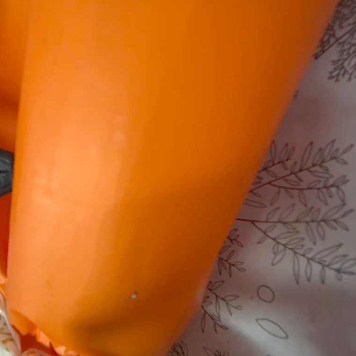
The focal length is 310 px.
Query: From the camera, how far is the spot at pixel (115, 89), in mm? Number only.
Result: 77
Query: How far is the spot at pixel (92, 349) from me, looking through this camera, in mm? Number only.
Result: 105
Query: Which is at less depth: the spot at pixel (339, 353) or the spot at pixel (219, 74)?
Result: spot at pixel (219, 74)
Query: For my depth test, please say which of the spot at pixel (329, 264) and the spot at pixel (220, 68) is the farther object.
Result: spot at pixel (329, 264)
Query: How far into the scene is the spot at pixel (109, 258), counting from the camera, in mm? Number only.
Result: 92
